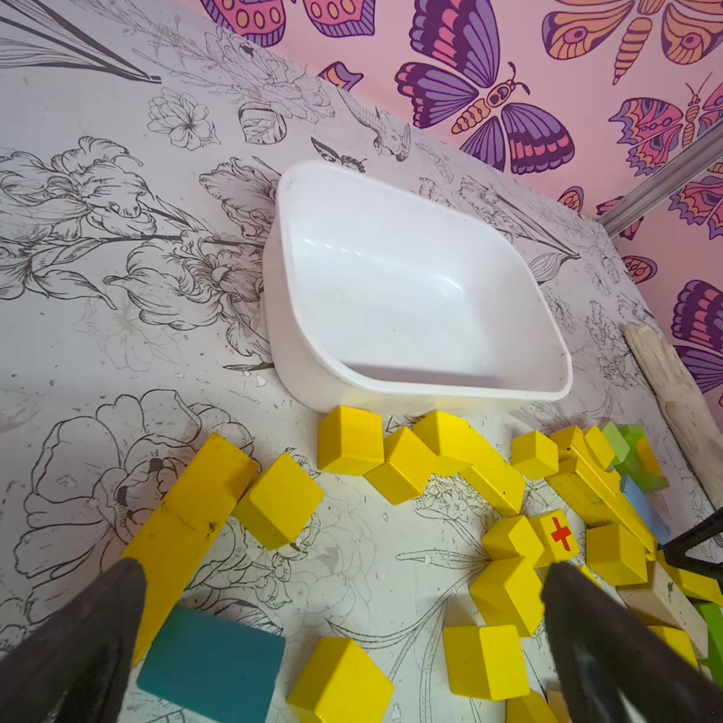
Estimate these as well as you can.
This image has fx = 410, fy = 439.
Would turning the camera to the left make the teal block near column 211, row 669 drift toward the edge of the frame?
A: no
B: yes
A: no

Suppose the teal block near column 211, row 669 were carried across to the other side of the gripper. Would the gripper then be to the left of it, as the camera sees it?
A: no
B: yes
B: yes

